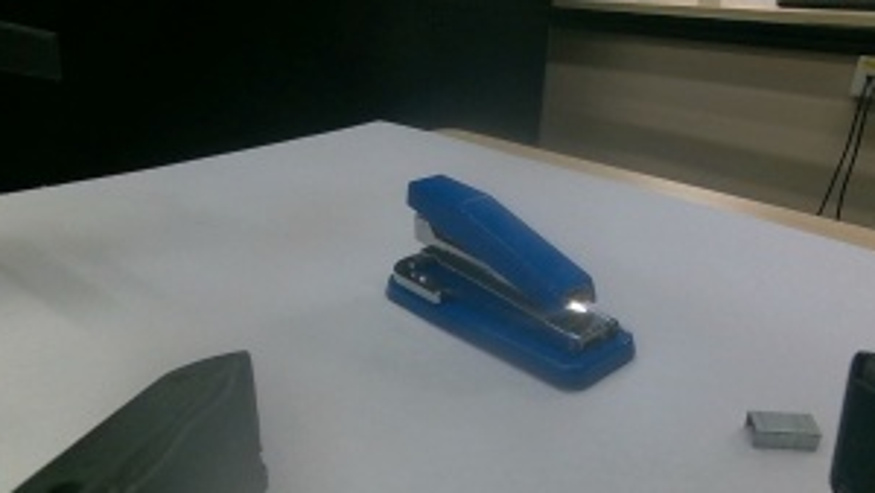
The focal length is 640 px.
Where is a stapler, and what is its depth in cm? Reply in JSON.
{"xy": [488, 284], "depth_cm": 30.5}
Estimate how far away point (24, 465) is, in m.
0.23
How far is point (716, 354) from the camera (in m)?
0.29
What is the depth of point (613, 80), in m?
1.57
